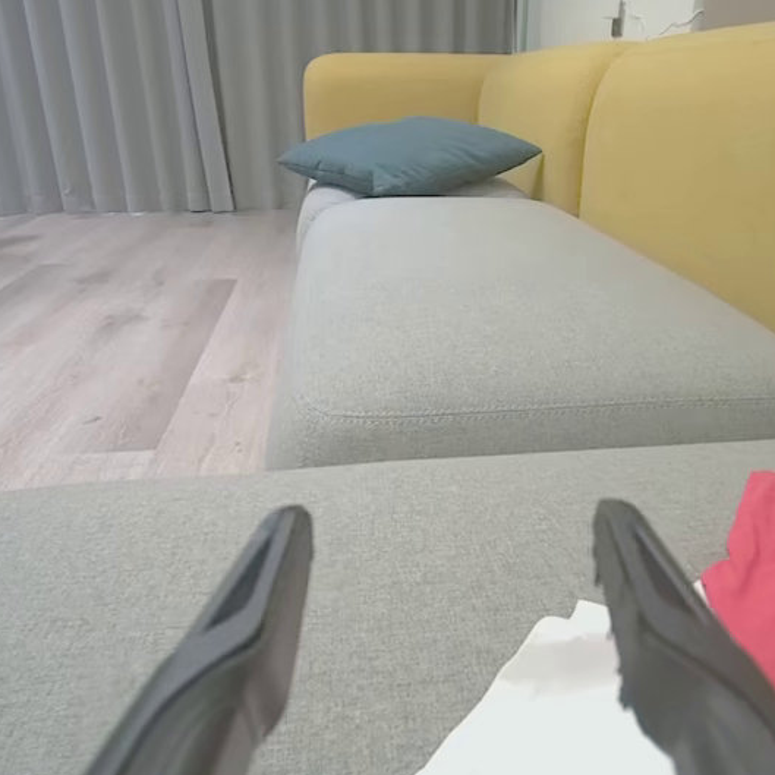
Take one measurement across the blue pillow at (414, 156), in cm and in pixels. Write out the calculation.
Actual size: about 62.6 cm
Opposite edges: (283, 156), (534, 156)
Apparent size = 534 - 283 = 251 px
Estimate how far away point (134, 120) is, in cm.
328.3
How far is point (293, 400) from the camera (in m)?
0.66
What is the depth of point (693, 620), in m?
0.08
